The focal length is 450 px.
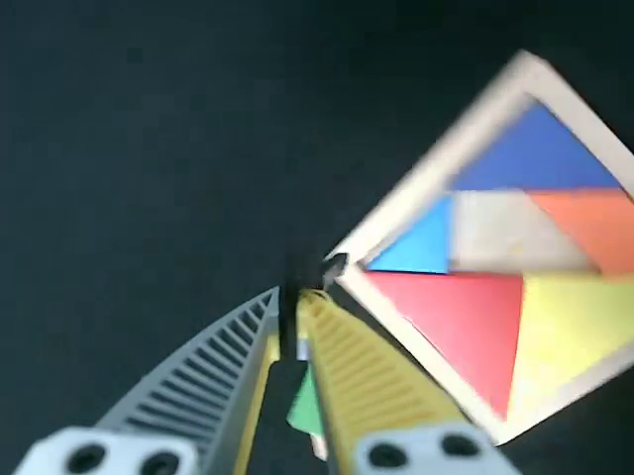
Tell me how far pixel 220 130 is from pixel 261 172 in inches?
1.01

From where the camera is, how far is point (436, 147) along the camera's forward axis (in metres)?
0.18

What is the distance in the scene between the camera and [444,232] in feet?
0.63

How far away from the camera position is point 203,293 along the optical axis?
0.729 feet

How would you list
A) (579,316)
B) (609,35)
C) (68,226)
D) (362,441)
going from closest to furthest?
(362,441), (609,35), (579,316), (68,226)

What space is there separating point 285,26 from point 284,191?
6.7 cm

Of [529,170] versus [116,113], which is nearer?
[529,170]

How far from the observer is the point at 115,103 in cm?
20.2

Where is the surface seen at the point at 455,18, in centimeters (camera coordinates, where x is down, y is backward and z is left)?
(-8.1, -17.1, -5.6)

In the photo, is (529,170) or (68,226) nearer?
(529,170)

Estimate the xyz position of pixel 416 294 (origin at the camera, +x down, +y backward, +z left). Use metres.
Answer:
(0.028, -0.200, -0.049)

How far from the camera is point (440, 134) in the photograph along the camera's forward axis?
7.21 inches

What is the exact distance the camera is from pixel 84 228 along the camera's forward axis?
223 mm

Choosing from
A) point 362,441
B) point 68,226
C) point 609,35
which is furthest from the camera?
point 68,226

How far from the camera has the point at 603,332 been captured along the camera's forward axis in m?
0.19

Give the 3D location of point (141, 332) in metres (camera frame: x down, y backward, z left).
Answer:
(0.052, -0.233, 0.085)

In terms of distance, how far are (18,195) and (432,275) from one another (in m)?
0.20

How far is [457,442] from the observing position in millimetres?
76

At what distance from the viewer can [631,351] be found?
19.3 centimetres

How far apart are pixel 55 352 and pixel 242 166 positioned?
0.15 meters

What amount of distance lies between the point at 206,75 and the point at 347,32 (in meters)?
0.06

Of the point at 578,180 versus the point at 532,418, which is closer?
the point at 578,180
